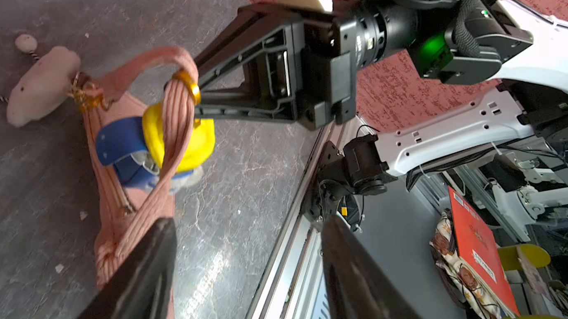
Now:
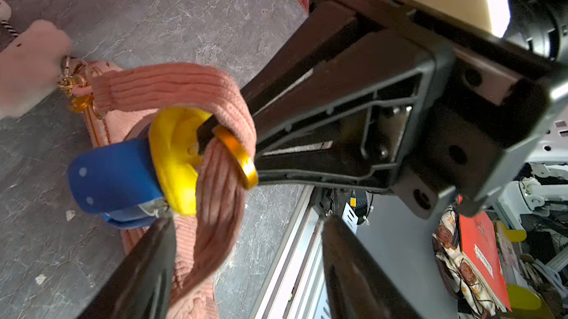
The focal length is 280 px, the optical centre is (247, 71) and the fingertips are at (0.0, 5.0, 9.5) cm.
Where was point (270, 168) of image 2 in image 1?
[213, 103]
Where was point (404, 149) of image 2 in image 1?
[293, 84]
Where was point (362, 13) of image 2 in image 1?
[259, 11]
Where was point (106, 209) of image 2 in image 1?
[114, 159]
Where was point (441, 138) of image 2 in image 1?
[311, 72]
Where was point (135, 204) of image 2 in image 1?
[130, 152]
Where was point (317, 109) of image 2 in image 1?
[232, 56]
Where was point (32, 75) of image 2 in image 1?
[49, 85]
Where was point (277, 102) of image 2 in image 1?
[212, 60]
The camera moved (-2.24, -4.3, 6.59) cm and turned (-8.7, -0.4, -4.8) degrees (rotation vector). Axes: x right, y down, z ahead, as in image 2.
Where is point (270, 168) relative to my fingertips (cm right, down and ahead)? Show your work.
Match in image 1: (213, 103)
Lens distortion: small
Corrected for the turn = (213, 103) rotated by (8.7, 0.4, 4.8) degrees = (214, 58)
Parallax in y = 58 - 168 = -110 px
Pixels from centre = 58 - 71 = -13 px
Depth = (focal length * move down - pixels from centre * move ahead) / parallax = (280 * (-4.3) - (-13) * 6.59) / (-110) = (-1204 - (-85.67)) / (-110) = -1118.33 / (-110) = 10.2 cm
Right of the camera ≈ 0.8 cm
Down from the camera ≈ 3.3 cm
Offset = (right, down, depth) - fingertips = (0.8, 3.3, 10.2) - (0.0, 5.0, 9.5) = (0.8, -1.7, 0.7) cm
Between the fingers? maybe
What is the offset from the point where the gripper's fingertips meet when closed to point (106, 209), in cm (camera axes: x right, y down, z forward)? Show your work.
Match in image 1: (114, 159)
Lens distortion: small
Corrected for the turn = (114, 159) rotated by (8.7, 0.4, 4.8) degrees = (116, 103)
Parallax in y = 103 - 209 = -106 px
Pixels from centre = 103 - 71 = 32 px
Depth = (focal length * move down - pixels from centre * move ahead) / parallax = (280 * (-4.3) - 32 * 6.59) / (-106) = (-1204 - 210.88) / (-106) = -1414.88 / (-106) = 13.3 cm
Right of the camera ≈ -6.7 cm
Down from the camera ≈ 6.2 cm
Offset = (right, down, depth) - fingertips = (-6.7, 6.2, 13.3) - (0.0, 5.0, 9.5) = (-6.7, 1.2, 3.8) cm
Between the fingers? no
